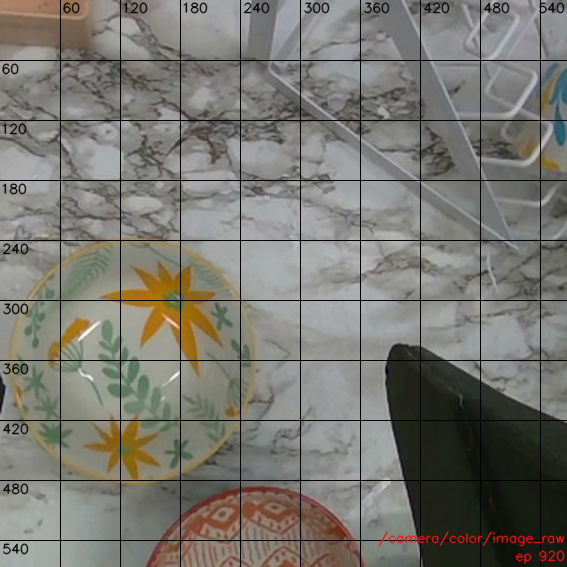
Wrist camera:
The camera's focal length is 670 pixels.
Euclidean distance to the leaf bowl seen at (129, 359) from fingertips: 23.1 cm
